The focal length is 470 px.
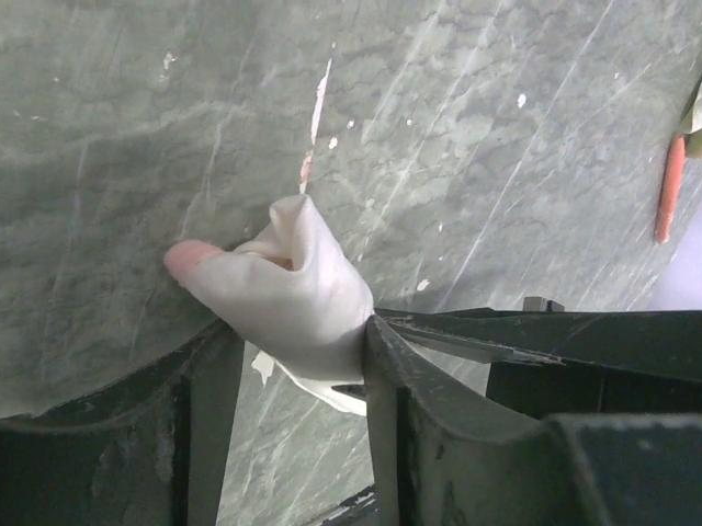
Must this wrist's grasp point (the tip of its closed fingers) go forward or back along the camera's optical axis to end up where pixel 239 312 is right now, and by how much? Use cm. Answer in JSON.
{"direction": "back", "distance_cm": 2.4}

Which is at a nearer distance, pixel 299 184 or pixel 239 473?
pixel 299 184

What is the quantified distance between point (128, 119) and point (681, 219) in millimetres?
606

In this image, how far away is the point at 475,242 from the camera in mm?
245

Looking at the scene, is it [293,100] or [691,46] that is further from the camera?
[691,46]

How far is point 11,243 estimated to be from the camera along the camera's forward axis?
0.329ft

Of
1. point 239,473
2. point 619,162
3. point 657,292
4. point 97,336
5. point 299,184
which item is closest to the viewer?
point 97,336

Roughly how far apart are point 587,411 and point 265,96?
0.503 feet

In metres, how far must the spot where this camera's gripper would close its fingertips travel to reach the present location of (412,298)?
0.089

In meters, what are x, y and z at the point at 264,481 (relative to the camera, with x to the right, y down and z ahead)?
(-0.038, 0.096, 0.205)

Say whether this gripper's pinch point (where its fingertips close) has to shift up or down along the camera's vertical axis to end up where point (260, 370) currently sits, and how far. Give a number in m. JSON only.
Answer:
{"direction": "down", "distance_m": 0.022}

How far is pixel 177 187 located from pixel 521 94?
0.165 metres

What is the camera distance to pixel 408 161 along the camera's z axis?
0.183 meters

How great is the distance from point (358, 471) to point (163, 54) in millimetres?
231

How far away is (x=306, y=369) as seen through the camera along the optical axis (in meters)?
0.143

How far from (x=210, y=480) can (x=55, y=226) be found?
6.8 cm

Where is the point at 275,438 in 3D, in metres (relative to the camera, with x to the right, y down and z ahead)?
(-0.032, 0.074, 0.198)

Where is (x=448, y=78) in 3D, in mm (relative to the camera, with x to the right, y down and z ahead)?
(36, -69, 179)

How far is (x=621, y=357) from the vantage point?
0.150 metres

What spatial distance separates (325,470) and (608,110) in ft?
0.854

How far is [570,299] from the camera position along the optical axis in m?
0.390

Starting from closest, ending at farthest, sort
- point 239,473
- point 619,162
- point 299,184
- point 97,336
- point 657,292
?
1. point 97,336
2. point 299,184
3. point 239,473
4. point 619,162
5. point 657,292

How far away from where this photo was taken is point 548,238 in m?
0.307

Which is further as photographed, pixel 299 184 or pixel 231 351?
pixel 299 184

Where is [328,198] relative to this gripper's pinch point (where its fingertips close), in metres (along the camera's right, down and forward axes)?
(0.008, -0.040, 0.013)

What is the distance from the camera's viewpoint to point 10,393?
0.371 ft

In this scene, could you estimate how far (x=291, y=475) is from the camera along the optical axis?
0.217 meters
